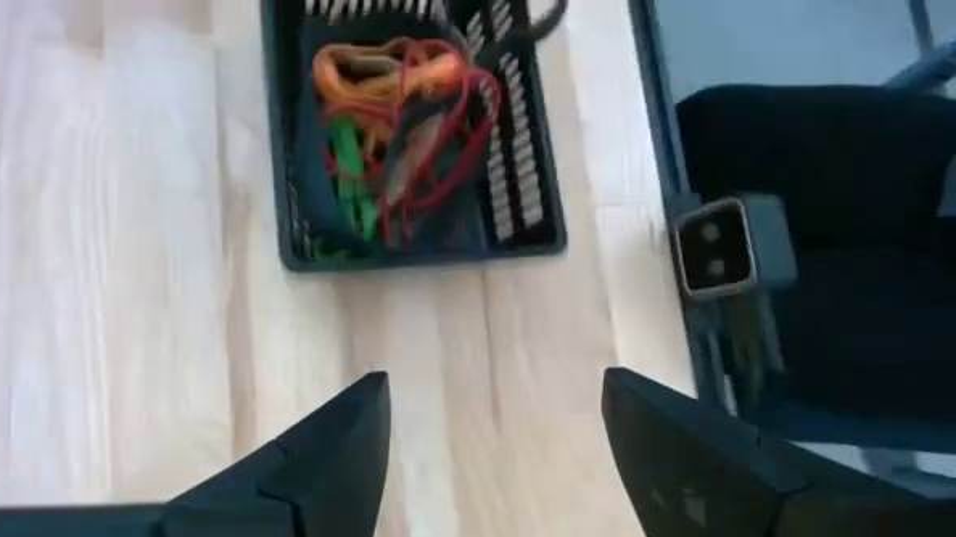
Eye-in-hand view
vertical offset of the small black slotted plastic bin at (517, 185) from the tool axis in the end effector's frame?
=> 0.9 in up.
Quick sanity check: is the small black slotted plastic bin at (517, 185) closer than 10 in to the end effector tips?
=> Yep.
